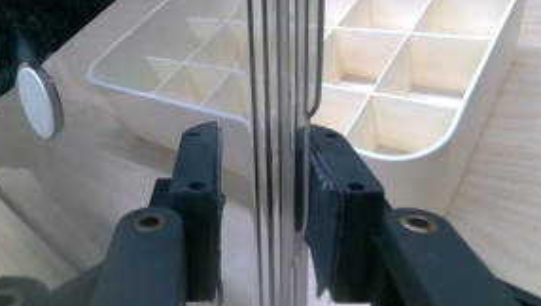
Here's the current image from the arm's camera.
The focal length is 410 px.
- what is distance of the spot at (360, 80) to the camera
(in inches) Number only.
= 13.3
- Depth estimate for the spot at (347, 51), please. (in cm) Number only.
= 32.7
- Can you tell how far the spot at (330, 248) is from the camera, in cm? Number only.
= 8.2
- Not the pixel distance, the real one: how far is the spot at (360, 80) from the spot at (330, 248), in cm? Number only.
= 27.4
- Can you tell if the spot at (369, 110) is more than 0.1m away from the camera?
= yes
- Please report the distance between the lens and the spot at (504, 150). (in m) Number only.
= 0.266
